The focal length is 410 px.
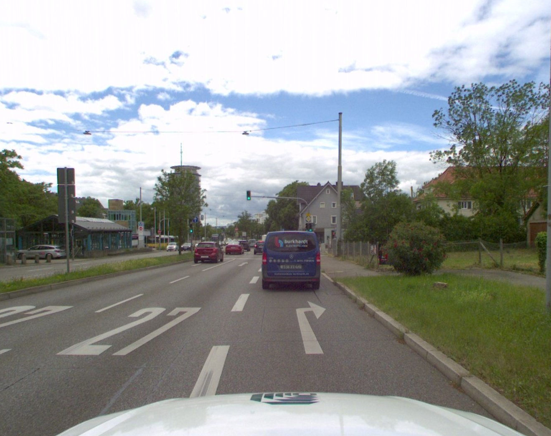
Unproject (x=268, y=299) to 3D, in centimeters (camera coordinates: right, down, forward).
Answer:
(-20, 213, 1057)

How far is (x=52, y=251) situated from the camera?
132 feet

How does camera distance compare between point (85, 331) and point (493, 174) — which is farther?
point (493, 174)

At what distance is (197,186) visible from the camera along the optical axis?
1351 inches

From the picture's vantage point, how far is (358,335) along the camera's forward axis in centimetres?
638

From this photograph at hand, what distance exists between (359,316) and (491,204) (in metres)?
35.8

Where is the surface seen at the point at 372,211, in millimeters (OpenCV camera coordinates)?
(7623, -457, 31951)

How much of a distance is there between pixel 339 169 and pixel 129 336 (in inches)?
1105

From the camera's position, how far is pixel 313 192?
79.3 metres

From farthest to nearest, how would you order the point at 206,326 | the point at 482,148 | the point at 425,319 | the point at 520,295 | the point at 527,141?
the point at 527,141 → the point at 482,148 → the point at 520,295 → the point at 206,326 → the point at 425,319

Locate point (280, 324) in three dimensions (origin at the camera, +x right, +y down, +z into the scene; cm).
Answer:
(7, 192, 731)

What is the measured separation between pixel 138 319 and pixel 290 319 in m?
3.01

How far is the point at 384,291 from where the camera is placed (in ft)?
31.4

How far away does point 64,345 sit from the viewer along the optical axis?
5.95 metres

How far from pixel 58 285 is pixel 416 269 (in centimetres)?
1159

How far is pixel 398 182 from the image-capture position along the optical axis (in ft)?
101

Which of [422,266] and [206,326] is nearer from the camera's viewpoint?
[206,326]

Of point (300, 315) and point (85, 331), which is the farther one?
point (300, 315)

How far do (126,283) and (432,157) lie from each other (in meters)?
34.1

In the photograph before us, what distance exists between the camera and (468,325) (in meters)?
6.12

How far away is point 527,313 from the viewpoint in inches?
252

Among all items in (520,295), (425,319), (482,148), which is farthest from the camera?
(482,148)

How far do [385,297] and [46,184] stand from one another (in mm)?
56368
